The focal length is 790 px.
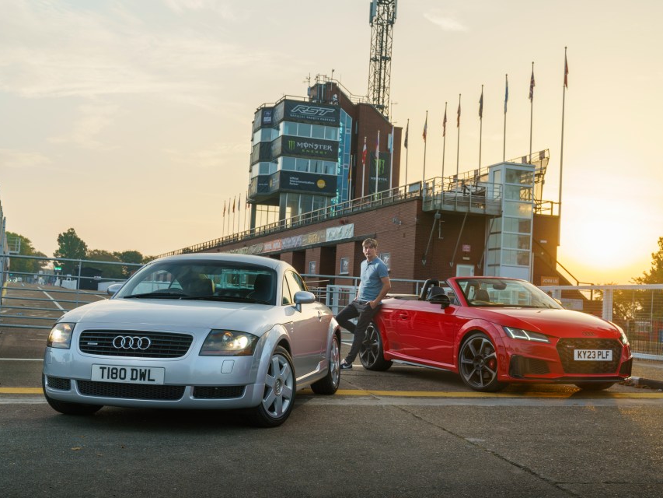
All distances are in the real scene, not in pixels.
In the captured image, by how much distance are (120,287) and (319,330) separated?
2039 millimetres

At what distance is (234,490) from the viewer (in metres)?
4.28

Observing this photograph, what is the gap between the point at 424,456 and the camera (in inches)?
212

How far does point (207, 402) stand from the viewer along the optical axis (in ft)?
19.5

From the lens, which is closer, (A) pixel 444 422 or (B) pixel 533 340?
(A) pixel 444 422

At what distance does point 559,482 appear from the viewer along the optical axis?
4.70 meters

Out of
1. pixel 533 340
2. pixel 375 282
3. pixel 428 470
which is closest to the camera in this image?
pixel 428 470

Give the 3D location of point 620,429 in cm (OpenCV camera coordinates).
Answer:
(250, 156, 681)

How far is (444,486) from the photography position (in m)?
4.52

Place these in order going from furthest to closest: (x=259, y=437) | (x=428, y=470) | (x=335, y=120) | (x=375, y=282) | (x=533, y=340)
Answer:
(x=335, y=120)
(x=375, y=282)
(x=533, y=340)
(x=259, y=437)
(x=428, y=470)

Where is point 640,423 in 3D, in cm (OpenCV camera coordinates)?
(282, 160, 722)

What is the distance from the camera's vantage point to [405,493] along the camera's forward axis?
4.34 metres

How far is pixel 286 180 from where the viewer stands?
71879 millimetres

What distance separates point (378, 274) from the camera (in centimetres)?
1112

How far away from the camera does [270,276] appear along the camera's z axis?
7.44m

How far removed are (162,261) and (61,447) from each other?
2.59 m

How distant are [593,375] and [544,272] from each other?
1428 inches

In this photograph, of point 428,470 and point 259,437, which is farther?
point 259,437

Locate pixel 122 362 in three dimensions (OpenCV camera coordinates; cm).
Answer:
(-157, 86, 595)

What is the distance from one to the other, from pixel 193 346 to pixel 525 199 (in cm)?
3676

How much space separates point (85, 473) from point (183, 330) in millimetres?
1619

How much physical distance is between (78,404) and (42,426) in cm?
50
